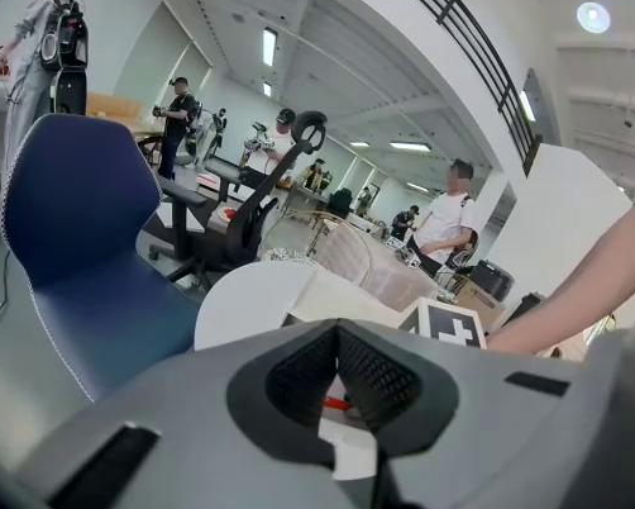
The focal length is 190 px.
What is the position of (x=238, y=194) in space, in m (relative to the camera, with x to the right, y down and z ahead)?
(-0.631, -0.460, 1.414)

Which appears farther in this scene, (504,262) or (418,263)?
(504,262)

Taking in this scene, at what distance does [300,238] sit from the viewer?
322.0cm

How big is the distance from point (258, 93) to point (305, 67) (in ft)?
7.752

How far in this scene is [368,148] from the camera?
4553 mm

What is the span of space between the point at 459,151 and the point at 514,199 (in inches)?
54.57

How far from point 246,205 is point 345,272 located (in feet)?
2.187

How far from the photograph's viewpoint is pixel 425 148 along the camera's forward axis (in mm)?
2781

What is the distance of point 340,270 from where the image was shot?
1183mm

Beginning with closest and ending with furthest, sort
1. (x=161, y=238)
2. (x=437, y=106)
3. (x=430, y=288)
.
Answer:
(x=161, y=238) < (x=430, y=288) < (x=437, y=106)

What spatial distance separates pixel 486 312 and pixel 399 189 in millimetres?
4071

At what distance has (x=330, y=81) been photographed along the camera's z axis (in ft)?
8.933

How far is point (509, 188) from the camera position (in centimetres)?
214.3

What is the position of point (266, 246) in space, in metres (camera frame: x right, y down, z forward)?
(-0.684, -0.103, 2.527)

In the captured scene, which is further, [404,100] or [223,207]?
[404,100]

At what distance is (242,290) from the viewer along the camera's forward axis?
366mm

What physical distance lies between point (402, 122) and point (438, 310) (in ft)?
13.416

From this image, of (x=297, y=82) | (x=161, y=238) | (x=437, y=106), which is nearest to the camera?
(x=161, y=238)

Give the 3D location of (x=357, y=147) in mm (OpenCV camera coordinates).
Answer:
(1078, -2969, 4699)

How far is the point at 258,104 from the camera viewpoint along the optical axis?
4328mm

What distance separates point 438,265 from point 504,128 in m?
2.260

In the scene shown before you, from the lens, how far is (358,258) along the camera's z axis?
105.7 cm

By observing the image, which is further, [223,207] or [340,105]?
[340,105]
